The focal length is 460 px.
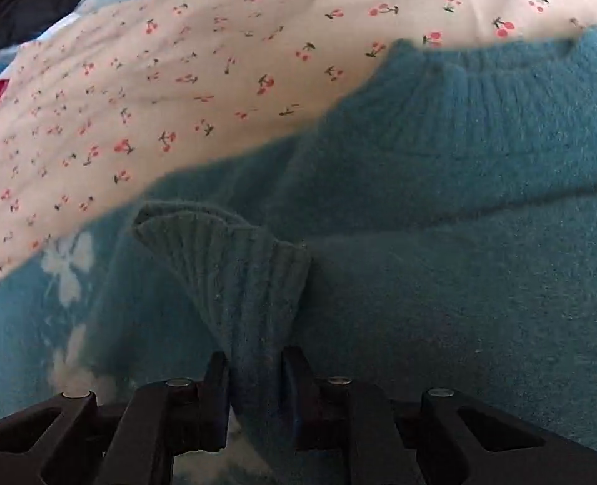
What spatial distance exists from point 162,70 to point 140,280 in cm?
21.2

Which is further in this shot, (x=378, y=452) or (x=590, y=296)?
(x=590, y=296)

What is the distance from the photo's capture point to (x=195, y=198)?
0.225m

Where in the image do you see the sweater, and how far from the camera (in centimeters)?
(504, 254), 15.2 centimeters

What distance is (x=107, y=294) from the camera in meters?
0.213

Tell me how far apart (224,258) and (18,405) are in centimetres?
16.4

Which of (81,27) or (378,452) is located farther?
(81,27)

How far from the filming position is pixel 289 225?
198mm

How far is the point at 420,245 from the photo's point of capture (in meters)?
0.165

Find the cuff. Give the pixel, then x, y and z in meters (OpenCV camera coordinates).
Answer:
[235, 267], at (-0.018, 0.007, 0.137)

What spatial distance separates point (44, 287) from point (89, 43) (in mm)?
349

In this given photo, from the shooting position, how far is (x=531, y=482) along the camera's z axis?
57 mm

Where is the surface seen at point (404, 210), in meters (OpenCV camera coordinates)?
(0.042, -0.012, 0.181)

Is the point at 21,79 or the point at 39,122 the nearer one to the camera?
the point at 39,122

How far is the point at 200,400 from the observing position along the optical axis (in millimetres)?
95

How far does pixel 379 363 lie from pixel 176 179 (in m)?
0.145

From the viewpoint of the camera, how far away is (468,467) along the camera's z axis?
0.063 meters

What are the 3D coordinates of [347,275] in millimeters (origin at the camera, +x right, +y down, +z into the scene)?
(18, 12, 166)

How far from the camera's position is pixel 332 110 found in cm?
21.0
